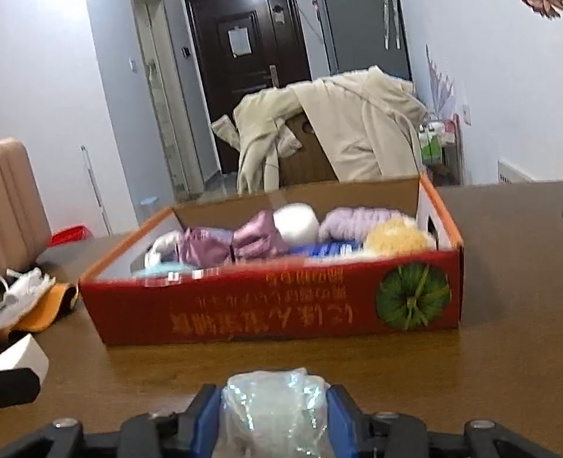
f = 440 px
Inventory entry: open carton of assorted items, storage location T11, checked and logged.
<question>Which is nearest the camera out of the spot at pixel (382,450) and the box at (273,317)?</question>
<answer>The spot at pixel (382,450) is nearer.</answer>
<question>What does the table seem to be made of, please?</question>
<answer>Wood</answer>
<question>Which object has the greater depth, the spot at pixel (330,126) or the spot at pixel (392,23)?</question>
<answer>The spot at pixel (392,23) is more distant.</answer>
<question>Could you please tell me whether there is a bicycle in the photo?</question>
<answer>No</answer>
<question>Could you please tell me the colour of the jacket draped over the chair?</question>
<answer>Beige</answer>
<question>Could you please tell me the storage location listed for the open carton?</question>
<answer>T11</answer>
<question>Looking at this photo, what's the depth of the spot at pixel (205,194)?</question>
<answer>That's 14.2 feet.</answer>
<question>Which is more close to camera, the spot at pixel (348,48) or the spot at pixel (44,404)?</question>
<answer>The spot at pixel (44,404) sits closer.</answer>
